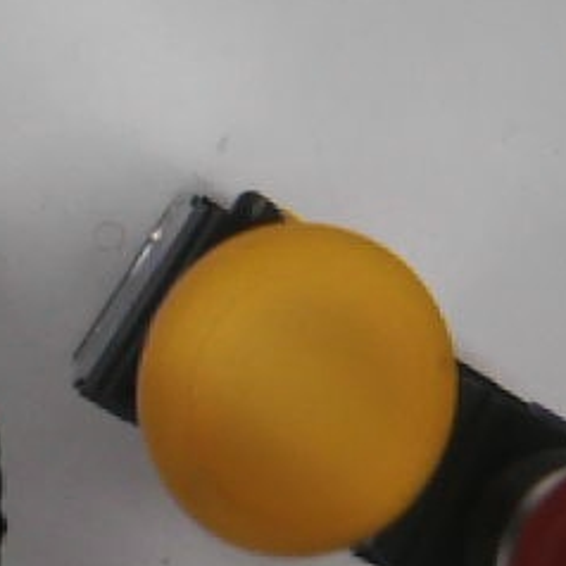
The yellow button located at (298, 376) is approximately 1.5 inches in width.
